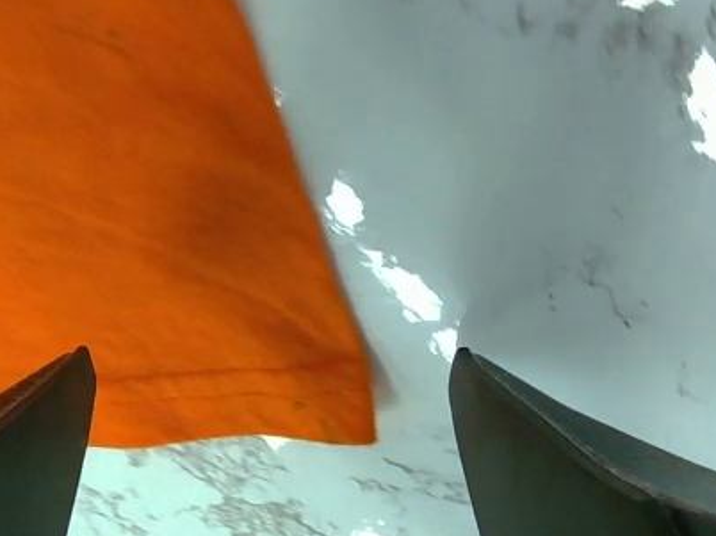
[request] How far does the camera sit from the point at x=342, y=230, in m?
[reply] 0.154 m.
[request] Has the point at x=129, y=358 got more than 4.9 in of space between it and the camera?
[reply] Yes.
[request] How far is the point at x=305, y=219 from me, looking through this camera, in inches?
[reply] 6.1 in.
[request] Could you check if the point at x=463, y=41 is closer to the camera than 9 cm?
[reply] No.
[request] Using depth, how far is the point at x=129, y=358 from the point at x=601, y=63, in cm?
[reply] 13.2 cm.
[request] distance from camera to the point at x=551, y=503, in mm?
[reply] 97 mm.
